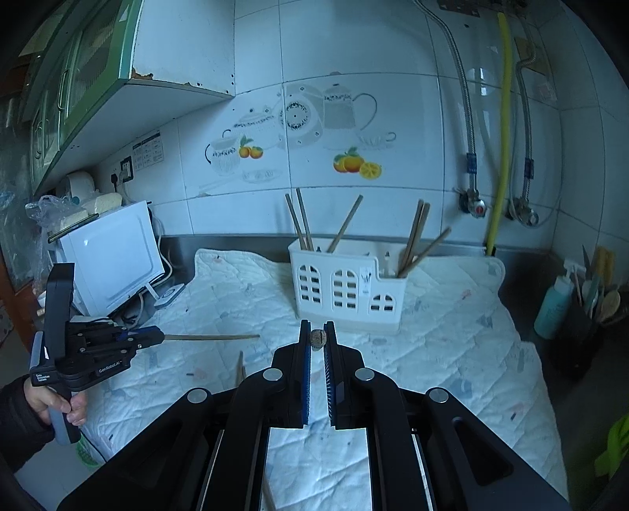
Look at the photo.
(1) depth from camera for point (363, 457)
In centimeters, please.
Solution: Approx. 20.2 centimetres
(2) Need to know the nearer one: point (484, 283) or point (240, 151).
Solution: Point (484, 283)
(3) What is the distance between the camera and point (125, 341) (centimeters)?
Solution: Approx. 19.4 centimetres
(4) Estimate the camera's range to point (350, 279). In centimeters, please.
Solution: Approx. 36.9 centimetres
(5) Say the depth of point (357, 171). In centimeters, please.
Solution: Approx. 46.4 centimetres
